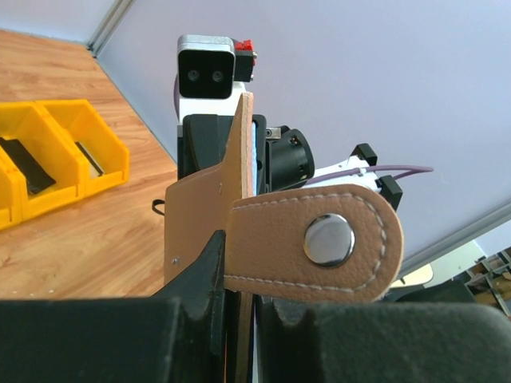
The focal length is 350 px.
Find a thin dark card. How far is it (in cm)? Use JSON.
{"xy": [39, 179], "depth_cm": 58.5}
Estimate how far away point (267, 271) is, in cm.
8.4
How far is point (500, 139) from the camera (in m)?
0.72
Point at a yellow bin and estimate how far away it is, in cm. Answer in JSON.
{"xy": [8, 120], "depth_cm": 56.5}
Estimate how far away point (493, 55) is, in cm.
69.0
